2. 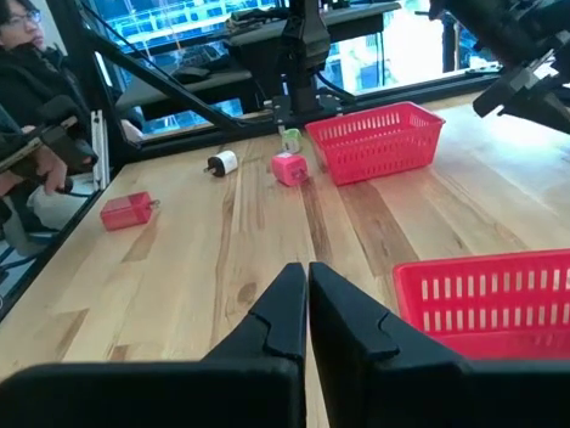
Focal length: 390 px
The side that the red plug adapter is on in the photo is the left.
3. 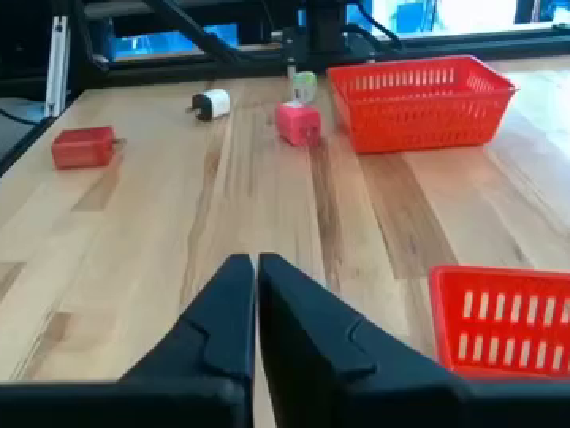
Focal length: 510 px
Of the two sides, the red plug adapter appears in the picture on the left.
